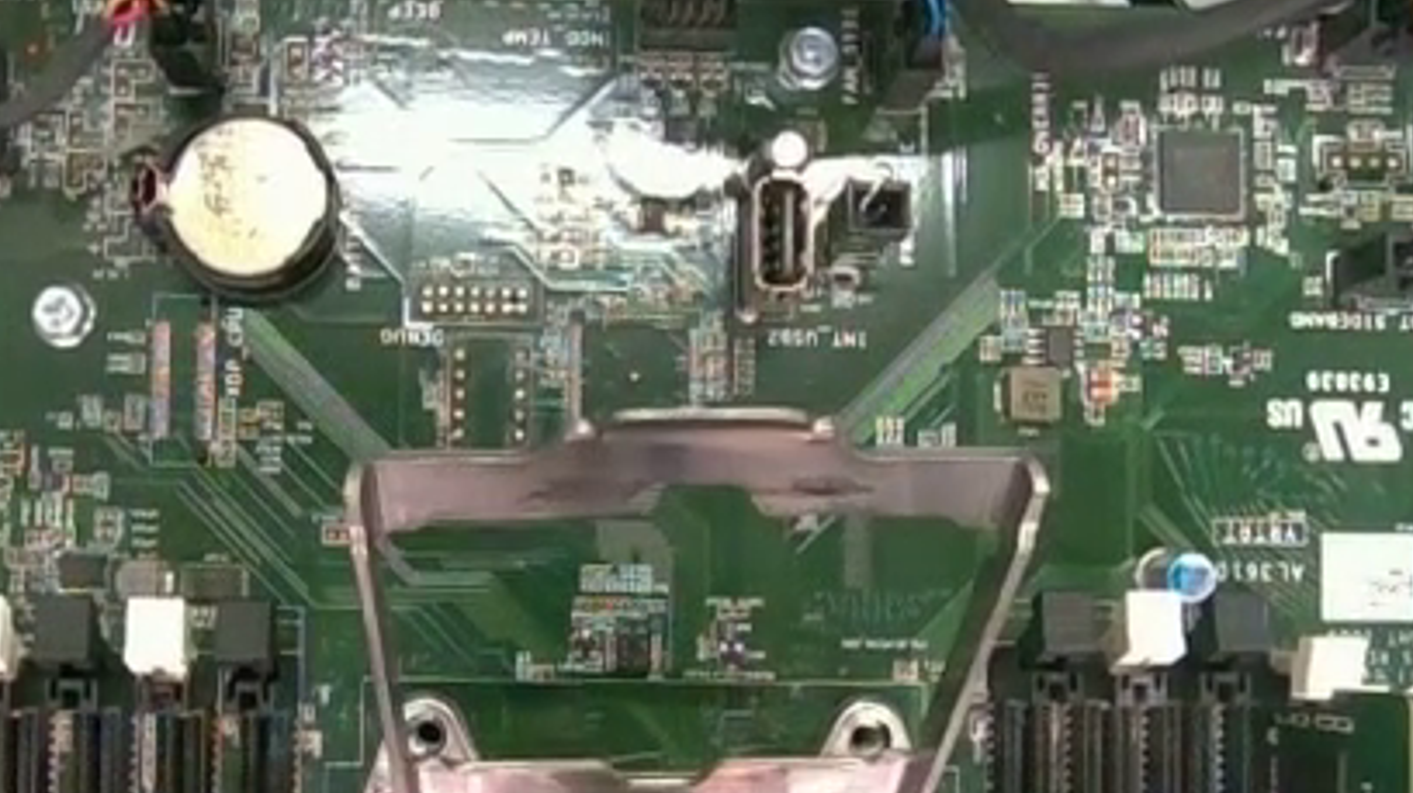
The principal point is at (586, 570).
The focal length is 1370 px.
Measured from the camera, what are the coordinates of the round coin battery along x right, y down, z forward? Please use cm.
[-4.2, -4.6, 16.9]
